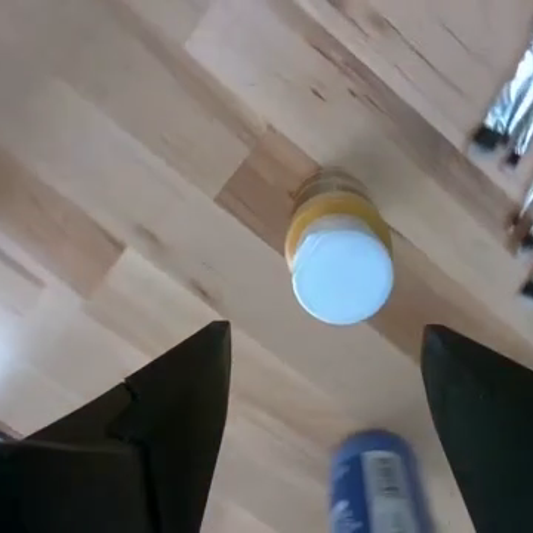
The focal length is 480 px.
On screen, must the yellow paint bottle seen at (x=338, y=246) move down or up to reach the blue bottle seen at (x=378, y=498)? Down
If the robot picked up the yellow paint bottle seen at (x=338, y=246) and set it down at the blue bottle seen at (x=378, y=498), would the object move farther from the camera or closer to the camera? Farther
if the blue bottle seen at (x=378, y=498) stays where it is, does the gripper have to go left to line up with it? No
